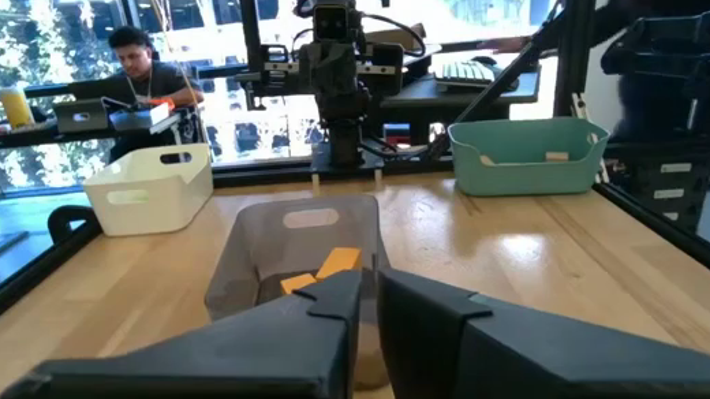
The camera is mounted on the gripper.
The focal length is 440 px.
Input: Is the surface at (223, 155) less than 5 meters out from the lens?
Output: Yes.
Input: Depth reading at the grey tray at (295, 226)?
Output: Approximately 0.47 meters.
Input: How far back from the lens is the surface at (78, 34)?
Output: Approximately 3.07 meters.
